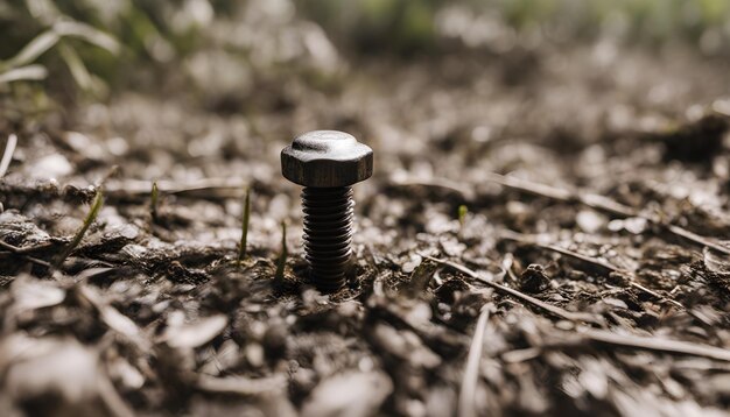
Q: Depth to the bolt, please. In m, please. Round it.
A: 0.15
Q: Give an estimate of the distance between point (x=144, y=298) and the small twig at (x=601, y=266). In m, please. Round it.
A: 0.09
Q: Please report the distance between the lens and the green plant sprout at (x=84, y=227). In m, please. Round it.
A: 0.14
Q: If I'm looking through this camera, how far away is the hexagonal bolt head (m)? Round it.
A: 0.14
Q: From the camera's point of view, is the small twig at (x=601, y=266) more than 0.3 metres away?
A: No.
